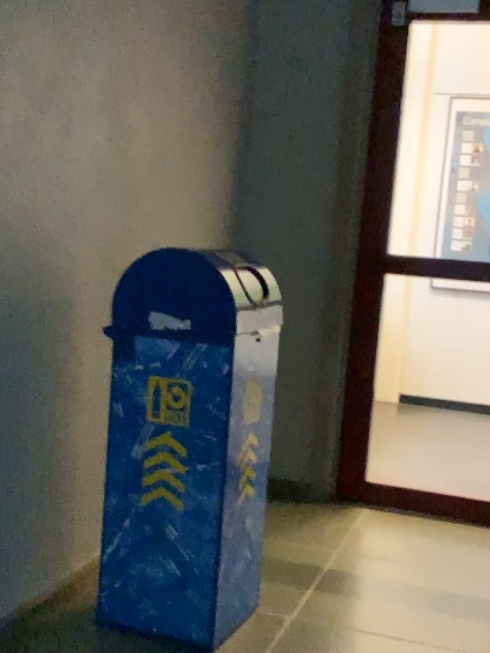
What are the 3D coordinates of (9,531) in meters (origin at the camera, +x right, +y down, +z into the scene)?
(-0.64, 0.56, 2.64)

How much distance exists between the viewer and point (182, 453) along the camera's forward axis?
2632 mm

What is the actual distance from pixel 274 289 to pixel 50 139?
77cm

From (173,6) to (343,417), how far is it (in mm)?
1843

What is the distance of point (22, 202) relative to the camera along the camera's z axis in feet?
8.33

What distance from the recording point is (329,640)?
278 centimetres

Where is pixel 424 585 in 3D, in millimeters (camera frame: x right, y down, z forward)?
(604, 873, 3268)

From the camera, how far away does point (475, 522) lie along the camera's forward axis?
402 cm

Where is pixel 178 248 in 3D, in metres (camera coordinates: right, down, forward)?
(-0.24, -0.28, 3.49)

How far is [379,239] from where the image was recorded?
4.16 metres

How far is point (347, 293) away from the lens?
163 inches

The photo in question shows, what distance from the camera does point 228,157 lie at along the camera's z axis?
403 cm

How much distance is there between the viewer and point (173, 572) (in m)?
2.67

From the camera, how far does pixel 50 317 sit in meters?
2.75
